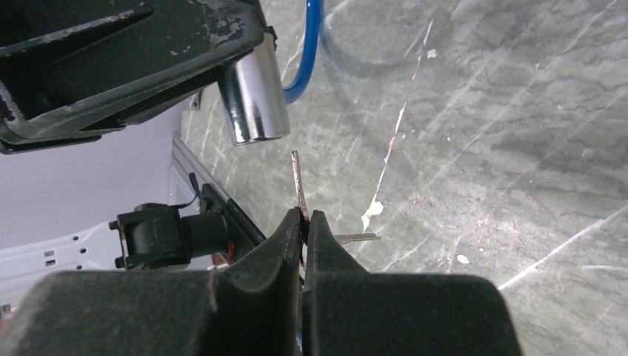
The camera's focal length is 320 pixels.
Of the surface at [55, 93] and the surface at [606, 103], which is a longer way from the camera? -> The surface at [606, 103].
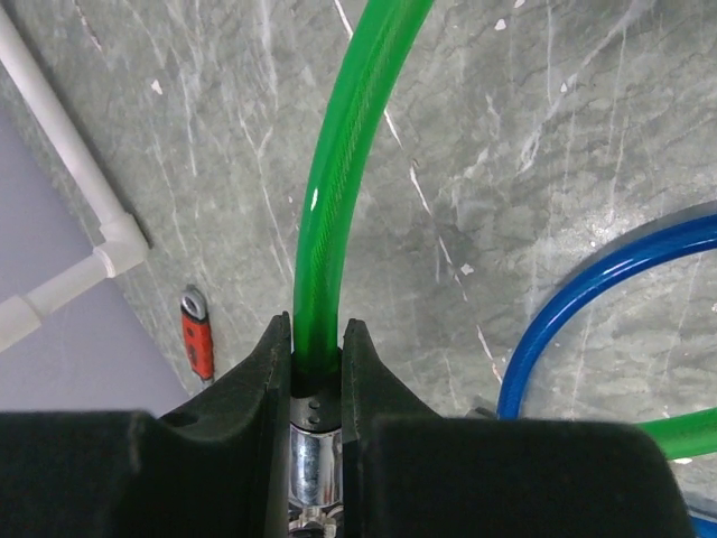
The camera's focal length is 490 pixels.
Of the surface at [145, 481] and the surface at [49, 31], which is a longer way from the camera? -> The surface at [49, 31].
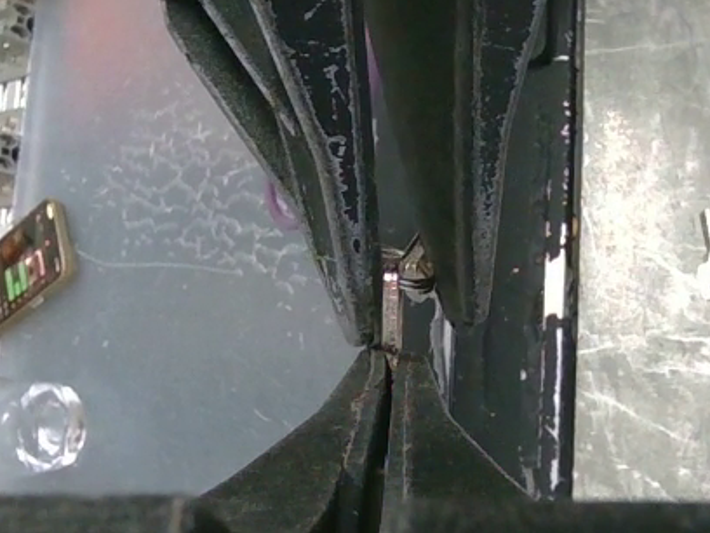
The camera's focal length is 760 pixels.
Of the surface at [14, 236] and the surface at [502, 28], which is a longer way from the camera? -> The surface at [14, 236].
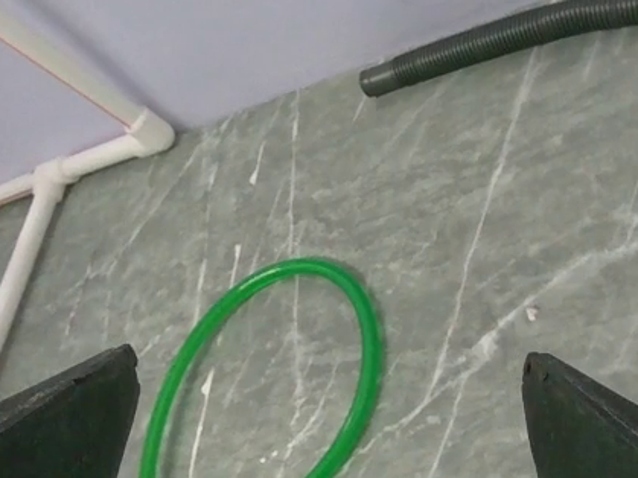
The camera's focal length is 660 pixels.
Of the surface at [99, 431] and the surface at [198, 258], which is a longer way from the camera? -> The surface at [198, 258].
